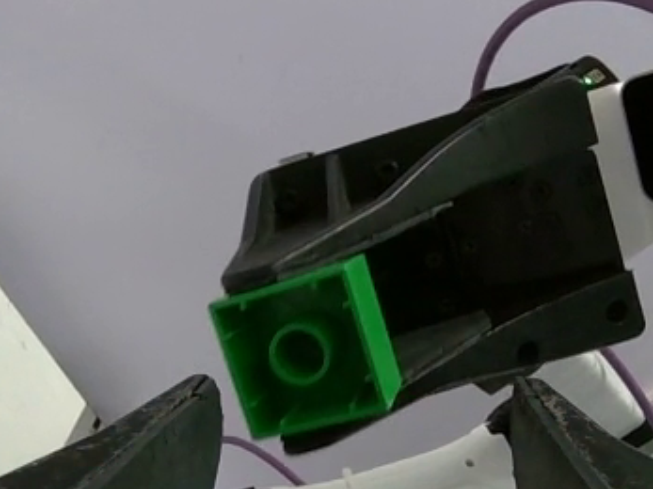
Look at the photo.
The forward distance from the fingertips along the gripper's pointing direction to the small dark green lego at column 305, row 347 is 14 mm.
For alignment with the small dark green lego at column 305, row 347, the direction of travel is left.
